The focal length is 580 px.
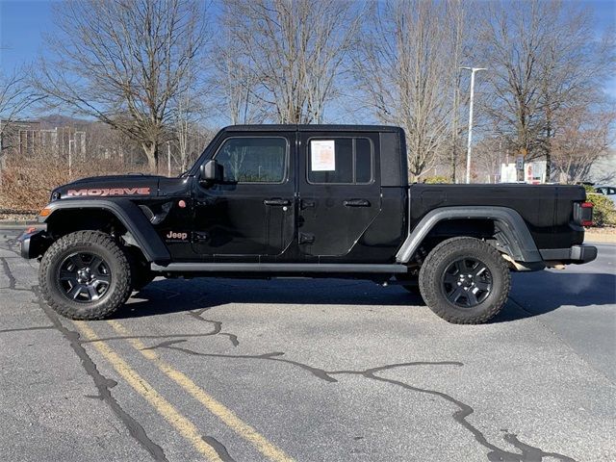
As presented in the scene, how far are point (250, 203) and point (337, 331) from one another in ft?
5.11

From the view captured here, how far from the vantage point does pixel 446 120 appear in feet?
68.9

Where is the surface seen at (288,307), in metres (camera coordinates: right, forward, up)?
(-0.23, 6.61, -0.88)

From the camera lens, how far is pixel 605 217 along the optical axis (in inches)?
765

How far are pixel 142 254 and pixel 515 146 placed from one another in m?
33.7

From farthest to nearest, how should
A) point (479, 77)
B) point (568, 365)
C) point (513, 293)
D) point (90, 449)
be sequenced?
point (479, 77) > point (513, 293) > point (568, 365) > point (90, 449)

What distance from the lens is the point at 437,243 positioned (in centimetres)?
634

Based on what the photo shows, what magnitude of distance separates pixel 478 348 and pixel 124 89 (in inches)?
819

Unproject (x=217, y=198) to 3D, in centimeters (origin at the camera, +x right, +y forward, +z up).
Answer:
(-93, 590, 33)

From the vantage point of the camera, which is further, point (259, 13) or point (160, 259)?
point (259, 13)

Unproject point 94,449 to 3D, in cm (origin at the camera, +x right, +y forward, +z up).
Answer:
(-117, 317, -120)

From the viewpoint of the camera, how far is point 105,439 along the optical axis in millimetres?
3270

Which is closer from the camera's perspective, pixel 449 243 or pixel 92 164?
pixel 449 243

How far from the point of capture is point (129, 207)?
19.0ft

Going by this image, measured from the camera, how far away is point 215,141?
19.8 ft

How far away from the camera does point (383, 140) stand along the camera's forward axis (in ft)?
20.1

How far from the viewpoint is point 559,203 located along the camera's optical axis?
5977mm

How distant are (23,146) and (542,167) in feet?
70.9

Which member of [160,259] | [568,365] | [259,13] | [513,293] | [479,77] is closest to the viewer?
[568,365]

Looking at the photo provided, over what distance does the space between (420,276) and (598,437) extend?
9.00ft

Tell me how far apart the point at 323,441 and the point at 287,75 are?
16.0m

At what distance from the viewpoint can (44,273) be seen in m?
5.79

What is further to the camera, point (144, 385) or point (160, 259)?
point (160, 259)
